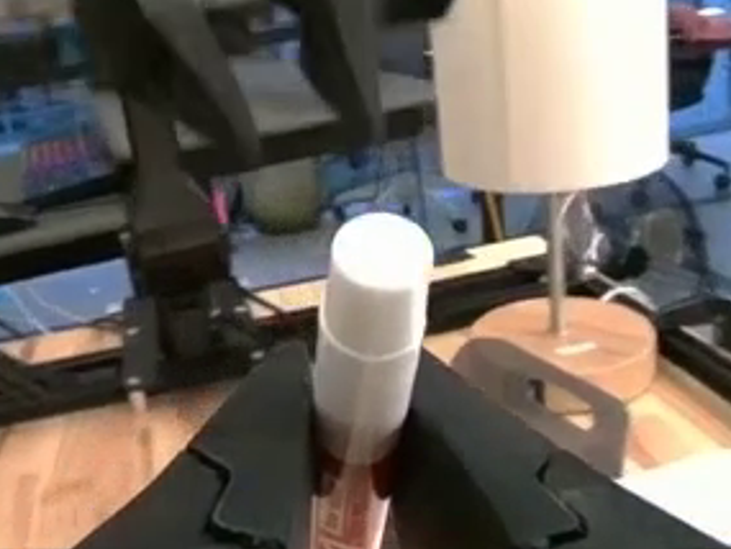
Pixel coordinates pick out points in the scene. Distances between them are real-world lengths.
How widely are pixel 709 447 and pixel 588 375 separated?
0.287ft

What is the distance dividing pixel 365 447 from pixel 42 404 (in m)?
0.662

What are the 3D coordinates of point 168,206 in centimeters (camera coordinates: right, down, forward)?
(-15.8, -5.4, 65.1)

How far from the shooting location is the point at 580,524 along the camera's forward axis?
0.064 m

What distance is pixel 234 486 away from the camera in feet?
0.224

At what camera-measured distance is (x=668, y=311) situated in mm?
692

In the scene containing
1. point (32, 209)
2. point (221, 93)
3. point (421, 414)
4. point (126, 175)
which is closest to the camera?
point (421, 414)

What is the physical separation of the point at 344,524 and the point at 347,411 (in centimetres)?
2.0

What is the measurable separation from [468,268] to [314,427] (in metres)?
0.796

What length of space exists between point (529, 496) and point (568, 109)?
0.502 metres

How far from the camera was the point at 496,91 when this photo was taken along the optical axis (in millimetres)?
546

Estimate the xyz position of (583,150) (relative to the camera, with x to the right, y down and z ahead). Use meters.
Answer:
(0.139, -0.081, 0.552)

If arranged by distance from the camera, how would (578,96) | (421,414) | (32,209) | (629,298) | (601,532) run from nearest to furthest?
(601,532)
(421,414)
(578,96)
(629,298)
(32,209)

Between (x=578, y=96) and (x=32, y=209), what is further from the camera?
(x=32, y=209)

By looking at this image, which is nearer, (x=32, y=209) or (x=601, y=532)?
(x=601, y=532)

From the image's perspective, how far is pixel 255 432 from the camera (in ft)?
0.259

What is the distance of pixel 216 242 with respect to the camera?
679 mm

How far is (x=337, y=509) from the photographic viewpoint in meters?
0.100

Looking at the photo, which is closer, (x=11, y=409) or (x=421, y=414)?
(x=421, y=414)

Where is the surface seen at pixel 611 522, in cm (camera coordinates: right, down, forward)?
(1.8, 1.8, 6.5)

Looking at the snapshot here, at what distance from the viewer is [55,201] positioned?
3.497 feet

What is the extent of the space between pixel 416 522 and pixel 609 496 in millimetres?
25

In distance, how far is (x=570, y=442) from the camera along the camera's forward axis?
524 millimetres
